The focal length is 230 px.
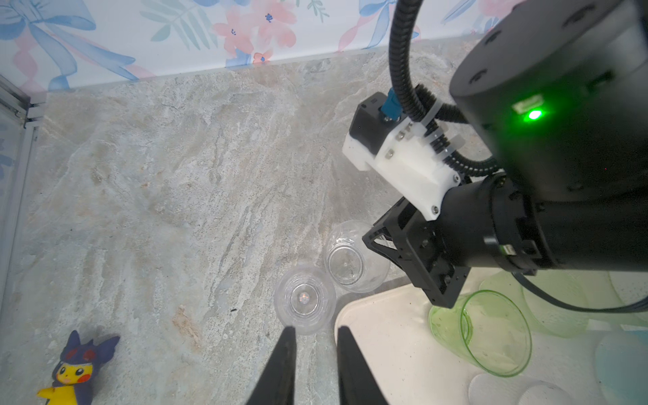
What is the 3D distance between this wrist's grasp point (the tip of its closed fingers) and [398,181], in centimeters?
11.6

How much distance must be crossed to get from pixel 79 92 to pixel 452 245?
59.5 cm

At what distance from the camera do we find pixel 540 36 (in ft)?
0.25

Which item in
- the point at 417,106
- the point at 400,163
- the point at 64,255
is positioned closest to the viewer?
the point at 417,106

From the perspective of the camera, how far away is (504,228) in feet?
0.42

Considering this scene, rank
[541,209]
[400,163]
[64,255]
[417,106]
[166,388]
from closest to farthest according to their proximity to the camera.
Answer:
1. [541,209]
2. [417,106]
3. [400,163]
4. [166,388]
5. [64,255]

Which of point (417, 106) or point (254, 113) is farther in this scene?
point (254, 113)

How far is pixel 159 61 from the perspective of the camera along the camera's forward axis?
0.41 metres

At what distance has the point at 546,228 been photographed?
114 millimetres

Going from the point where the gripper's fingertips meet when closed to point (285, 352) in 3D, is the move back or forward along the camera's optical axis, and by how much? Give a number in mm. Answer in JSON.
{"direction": "back", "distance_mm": 17}

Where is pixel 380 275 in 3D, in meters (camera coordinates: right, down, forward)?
(0.086, 0.089, 0.319)

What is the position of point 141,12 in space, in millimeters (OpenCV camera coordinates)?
(-274, -282, 351)

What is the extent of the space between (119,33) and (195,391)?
504mm

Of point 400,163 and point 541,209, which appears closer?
point 541,209

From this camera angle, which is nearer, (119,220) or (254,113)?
(119,220)

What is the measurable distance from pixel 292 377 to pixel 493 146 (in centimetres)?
11.5

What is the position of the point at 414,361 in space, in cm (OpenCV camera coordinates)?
(11.9, 18.0, 28.2)

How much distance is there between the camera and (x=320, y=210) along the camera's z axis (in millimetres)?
347

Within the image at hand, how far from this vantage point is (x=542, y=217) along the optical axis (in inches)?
4.50

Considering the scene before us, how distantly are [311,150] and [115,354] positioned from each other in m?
0.36

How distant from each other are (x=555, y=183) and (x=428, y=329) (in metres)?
0.26

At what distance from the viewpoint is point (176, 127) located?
14.93 inches

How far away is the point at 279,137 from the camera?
38.7cm

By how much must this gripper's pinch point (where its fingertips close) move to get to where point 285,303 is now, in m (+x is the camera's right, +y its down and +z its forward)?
(-0.043, 0.067, 0.204)

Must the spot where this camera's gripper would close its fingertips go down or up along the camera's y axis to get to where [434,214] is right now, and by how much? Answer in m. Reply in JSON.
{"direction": "up", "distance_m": 0.046}

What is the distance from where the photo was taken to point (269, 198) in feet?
1.14

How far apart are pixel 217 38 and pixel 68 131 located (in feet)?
0.92
